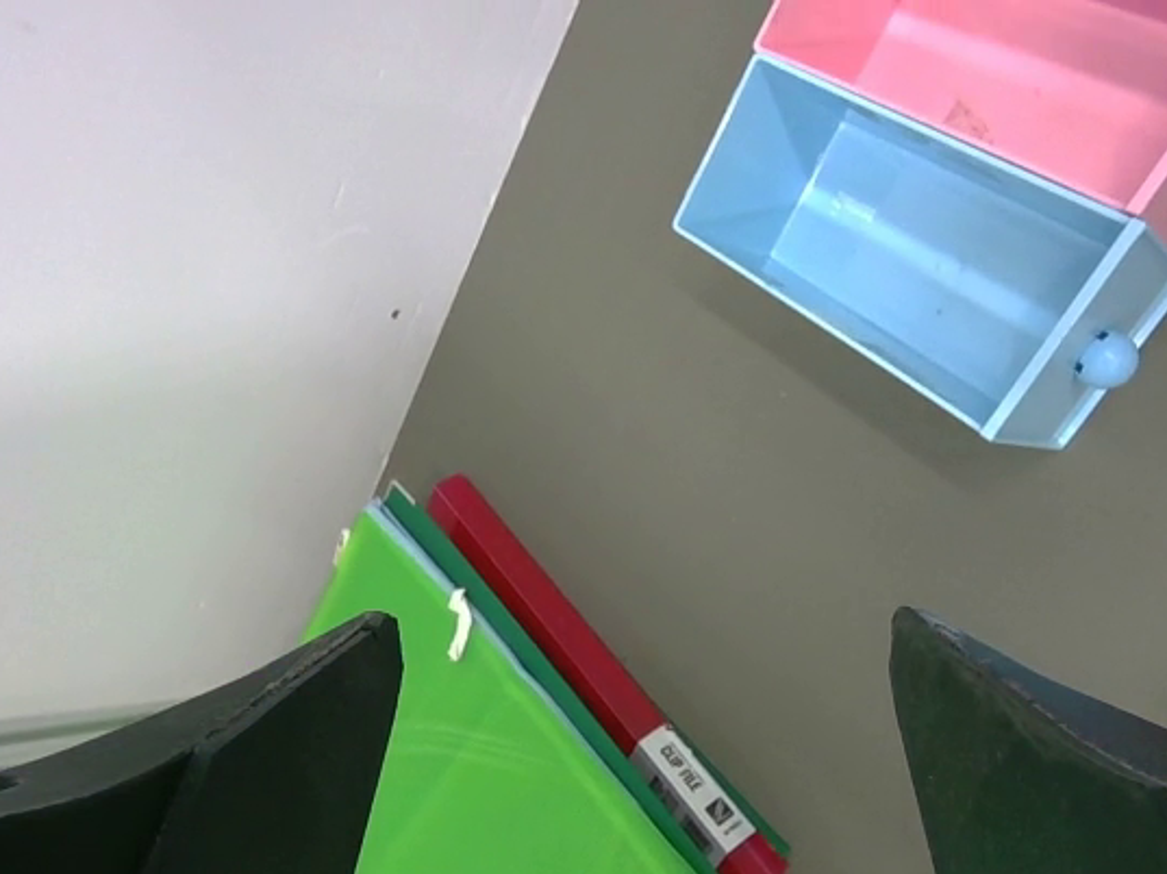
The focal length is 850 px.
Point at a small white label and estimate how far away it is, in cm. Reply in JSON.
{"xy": [713, 820], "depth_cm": 41.0}
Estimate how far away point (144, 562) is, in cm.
54.7
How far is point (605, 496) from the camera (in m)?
0.480
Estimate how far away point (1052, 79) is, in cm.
32.5
